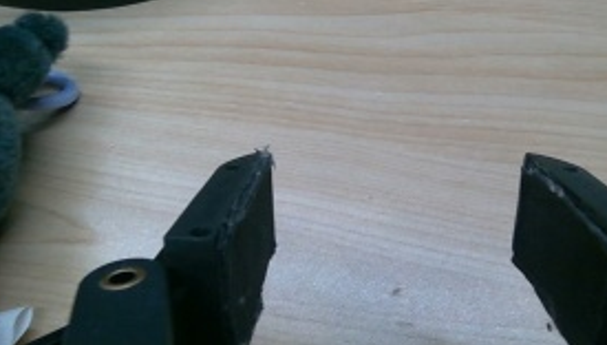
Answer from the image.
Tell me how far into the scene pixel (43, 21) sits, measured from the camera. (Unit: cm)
About 15.9 centimetres

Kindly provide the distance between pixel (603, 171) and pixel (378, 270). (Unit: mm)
About 88 millimetres

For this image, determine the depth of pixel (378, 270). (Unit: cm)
About 13.3 centimetres

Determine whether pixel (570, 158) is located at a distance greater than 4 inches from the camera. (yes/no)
Yes

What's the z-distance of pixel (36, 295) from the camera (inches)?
About 5.2 inches

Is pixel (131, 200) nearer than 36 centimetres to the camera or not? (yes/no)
Yes

